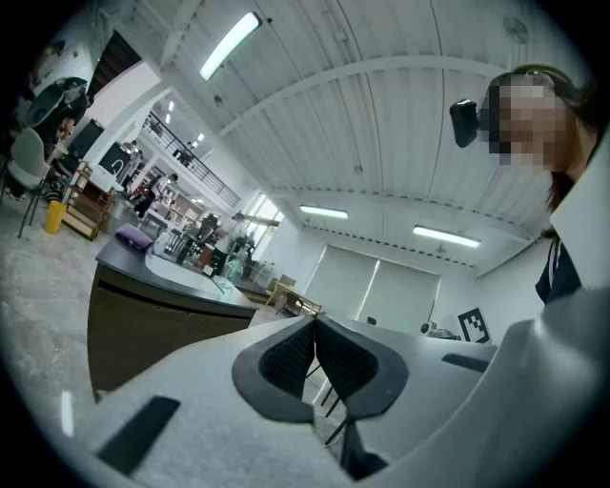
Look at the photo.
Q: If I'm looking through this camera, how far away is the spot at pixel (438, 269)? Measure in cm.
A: ~293.3 cm.
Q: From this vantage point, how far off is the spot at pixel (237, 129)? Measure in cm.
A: ~217.5 cm.
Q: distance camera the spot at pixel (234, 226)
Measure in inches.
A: ~90.1 in.
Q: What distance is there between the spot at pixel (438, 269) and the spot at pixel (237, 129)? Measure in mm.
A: ~5563 mm.
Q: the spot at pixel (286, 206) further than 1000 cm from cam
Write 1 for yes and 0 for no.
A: 0
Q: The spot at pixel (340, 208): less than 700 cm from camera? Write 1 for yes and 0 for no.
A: 1
